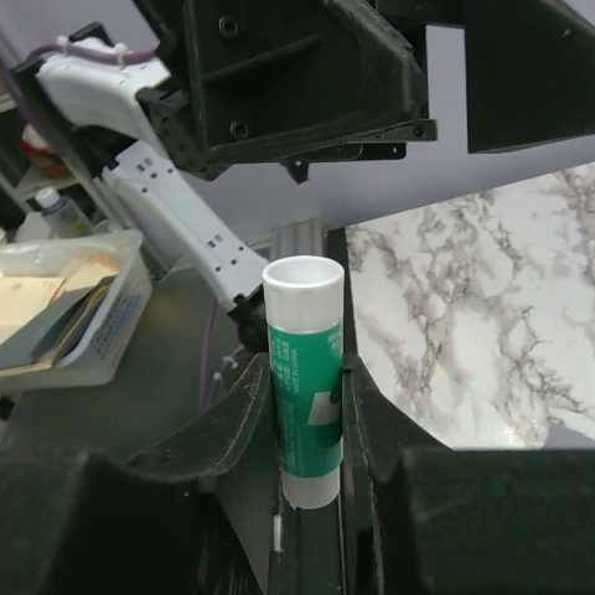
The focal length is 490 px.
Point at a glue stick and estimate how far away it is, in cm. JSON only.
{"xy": [301, 285], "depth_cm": 11.1}
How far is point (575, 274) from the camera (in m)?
0.607
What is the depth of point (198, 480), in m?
0.062
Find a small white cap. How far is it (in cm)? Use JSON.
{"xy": [48, 195], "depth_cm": 80.7}
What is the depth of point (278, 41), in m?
0.135
